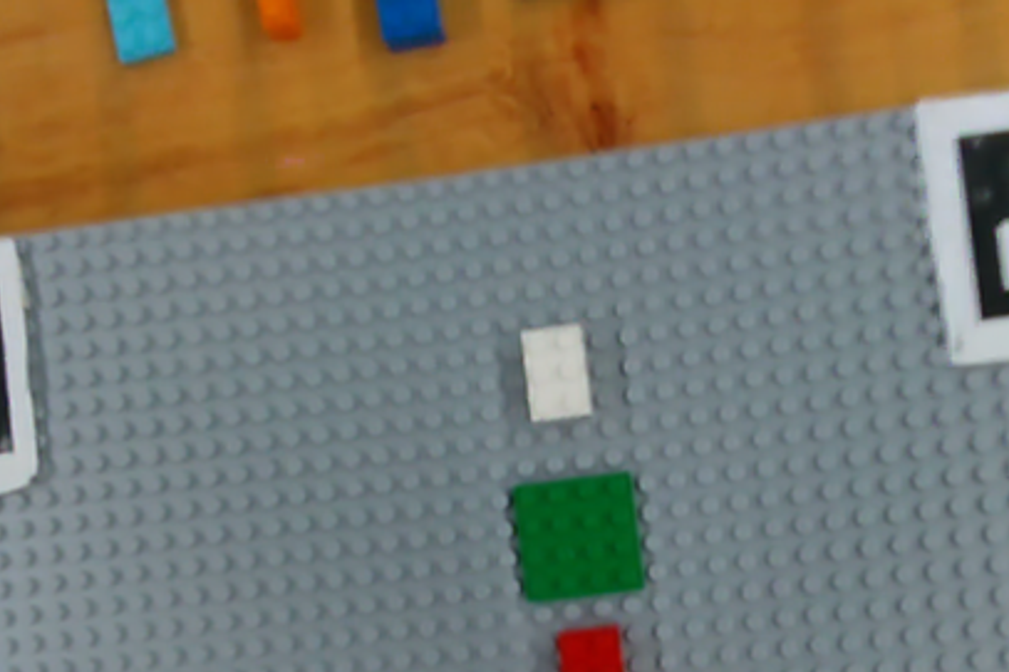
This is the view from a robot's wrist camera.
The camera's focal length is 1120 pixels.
Prompt: the green brick near (578, 549), width
Response: About 0.032 m.

